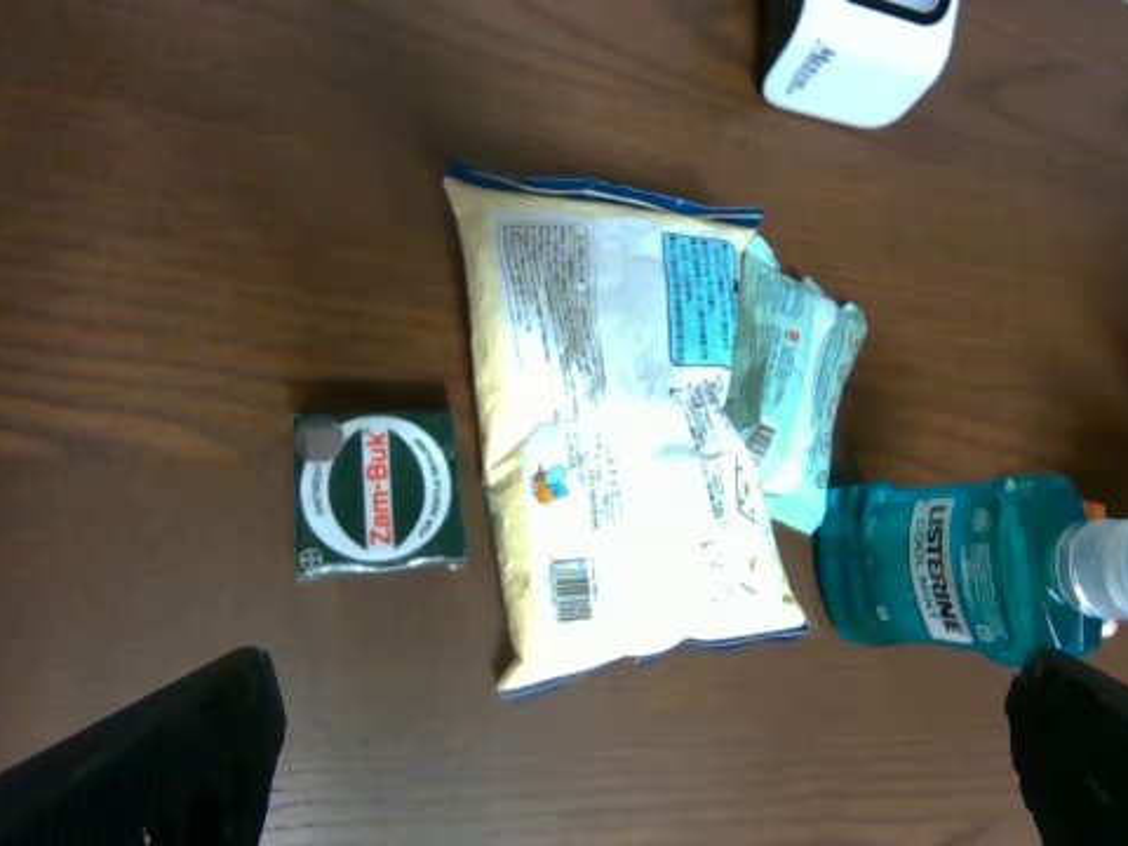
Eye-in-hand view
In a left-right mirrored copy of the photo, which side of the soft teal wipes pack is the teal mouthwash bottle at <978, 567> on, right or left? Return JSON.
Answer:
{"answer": "left"}
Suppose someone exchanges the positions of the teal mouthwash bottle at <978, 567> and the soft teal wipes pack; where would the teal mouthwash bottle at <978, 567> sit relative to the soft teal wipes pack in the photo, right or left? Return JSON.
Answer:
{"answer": "left"}
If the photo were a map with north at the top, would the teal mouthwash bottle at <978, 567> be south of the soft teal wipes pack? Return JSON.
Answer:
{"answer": "yes"}
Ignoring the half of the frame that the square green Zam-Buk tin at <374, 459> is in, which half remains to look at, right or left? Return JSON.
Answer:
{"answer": "right"}
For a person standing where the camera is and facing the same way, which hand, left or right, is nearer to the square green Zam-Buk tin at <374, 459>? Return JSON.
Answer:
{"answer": "left"}
